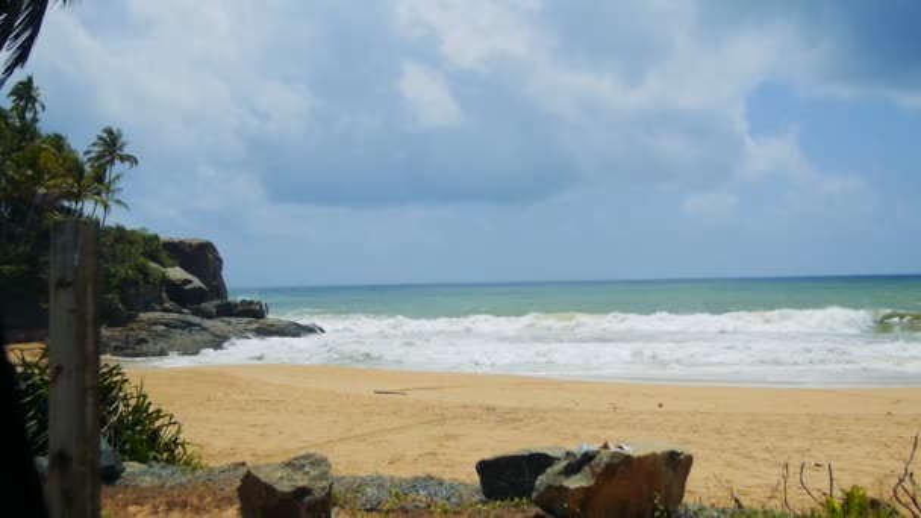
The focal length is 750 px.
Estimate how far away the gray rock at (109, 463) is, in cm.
655.5
